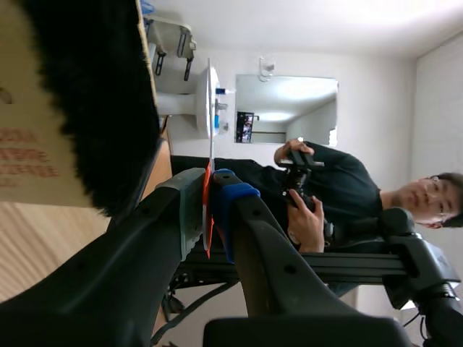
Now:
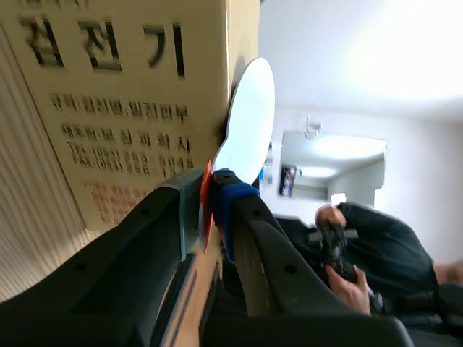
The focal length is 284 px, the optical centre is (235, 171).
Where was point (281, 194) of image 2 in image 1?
[241, 142]
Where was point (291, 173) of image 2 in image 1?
[250, 121]
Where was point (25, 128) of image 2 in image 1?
out of view
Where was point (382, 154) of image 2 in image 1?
[334, 93]
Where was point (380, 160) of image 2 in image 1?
[332, 99]
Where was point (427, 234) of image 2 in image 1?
[375, 167]
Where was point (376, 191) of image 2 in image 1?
[331, 131]
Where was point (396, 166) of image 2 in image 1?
[348, 104]
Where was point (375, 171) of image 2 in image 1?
[328, 112]
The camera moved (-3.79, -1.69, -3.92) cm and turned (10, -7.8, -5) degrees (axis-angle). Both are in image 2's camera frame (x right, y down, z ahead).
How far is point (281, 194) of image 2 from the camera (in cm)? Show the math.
Match in image 1: (241, 142)
Lens distortion: small
With the camera's turn undone = (241, 142) rotated by (-10, 7.8, 5) degrees = (280, 194)
Shift in x = 280 − 281 = -1 px, too small to triangulate
Depth ≈ 264.3 cm
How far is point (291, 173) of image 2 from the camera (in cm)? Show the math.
Match in image 1: (250, 121)
Lens distortion: small
With the camera's turn undone = (250, 121) rotated by (-10, 7.8, 5) degrees = (291, 174)
Shift in y = 174 − 173 = 1 px, too small to triangulate
Depth ≈ 268.0 cm
